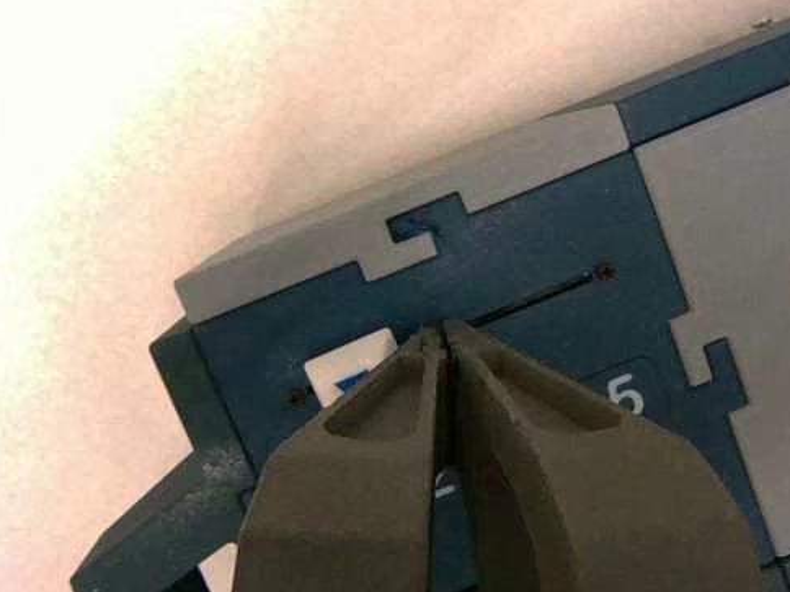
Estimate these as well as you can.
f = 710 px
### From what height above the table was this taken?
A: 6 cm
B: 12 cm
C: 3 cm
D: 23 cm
D

